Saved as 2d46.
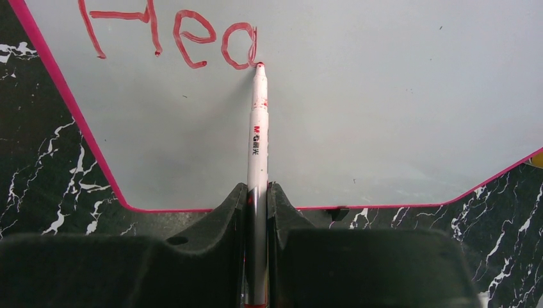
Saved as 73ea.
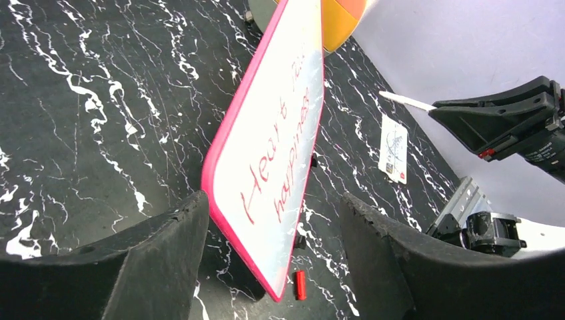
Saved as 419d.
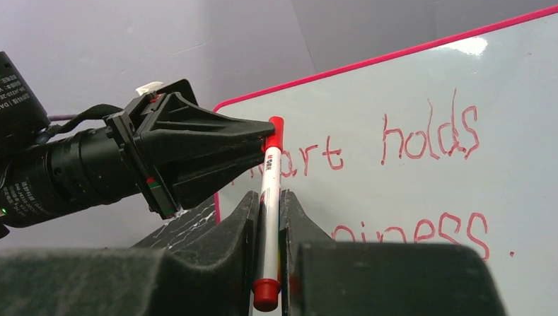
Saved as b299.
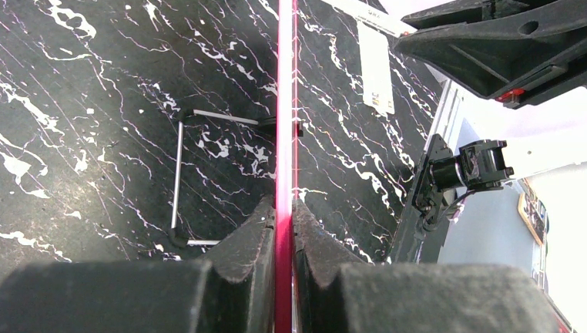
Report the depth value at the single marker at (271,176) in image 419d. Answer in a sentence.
Looking through the camera, the single marker at (271,176) in image 419d is about 16.5 centimeters away.

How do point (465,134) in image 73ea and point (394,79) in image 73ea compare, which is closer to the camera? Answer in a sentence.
Of point (465,134) in image 73ea and point (394,79) in image 73ea, the camera is closer to point (465,134) in image 73ea.

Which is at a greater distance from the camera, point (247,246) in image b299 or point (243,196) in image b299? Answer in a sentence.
For point (247,246) in image b299 versus point (243,196) in image b299, the deeper object is point (243,196) in image b299.

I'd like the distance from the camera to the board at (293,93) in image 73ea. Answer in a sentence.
The board at (293,93) in image 73ea sits 33.5 centimeters from the camera.

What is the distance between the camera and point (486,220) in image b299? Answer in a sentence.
Point (486,220) in image b299 lies at roughly 78.7 centimeters from the camera.

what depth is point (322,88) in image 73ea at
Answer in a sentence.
The distance between the camera and point (322,88) in image 73ea comes out to 58.3 centimeters.

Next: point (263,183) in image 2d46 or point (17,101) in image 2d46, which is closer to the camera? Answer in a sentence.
Checking point (263,183) in image 2d46 against point (17,101) in image 2d46, the one with less depth is point (263,183) in image 2d46.

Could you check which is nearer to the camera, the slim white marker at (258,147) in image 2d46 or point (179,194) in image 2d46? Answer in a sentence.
From the camera's viewpoint, the closer of the slim white marker at (258,147) in image 2d46 and point (179,194) in image 2d46 is the slim white marker at (258,147) in image 2d46.

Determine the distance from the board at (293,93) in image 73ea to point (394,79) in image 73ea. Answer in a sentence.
The 3D distance between the board at (293,93) in image 73ea and point (394,79) in image 73ea comes to 59.8 centimeters.

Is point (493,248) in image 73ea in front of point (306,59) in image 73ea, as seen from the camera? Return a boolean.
False

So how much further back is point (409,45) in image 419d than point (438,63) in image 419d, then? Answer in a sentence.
Point (409,45) in image 419d is more remote from the camera than point (438,63) in image 419d by 38.4 centimeters.

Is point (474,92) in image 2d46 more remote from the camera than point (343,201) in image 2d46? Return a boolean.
False

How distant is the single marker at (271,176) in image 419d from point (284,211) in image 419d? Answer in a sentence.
A string stretched from point (284,211) in image 419d to the single marker at (271,176) in image 419d would measure 5.1 centimeters.

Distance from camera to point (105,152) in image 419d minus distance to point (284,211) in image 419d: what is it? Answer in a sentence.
The front-to-back separation from point (284,211) in image 419d back to point (105,152) in image 419d is 9.9 centimeters.

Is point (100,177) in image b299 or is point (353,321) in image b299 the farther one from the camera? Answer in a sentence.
Of point (100,177) in image b299 and point (353,321) in image b299, the one farther from the camera is point (100,177) in image b299.

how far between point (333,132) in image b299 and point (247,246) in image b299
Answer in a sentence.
The Euclidean distance from point (333,132) in image b299 to point (247,246) in image b299 measures 45.8 centimeters.

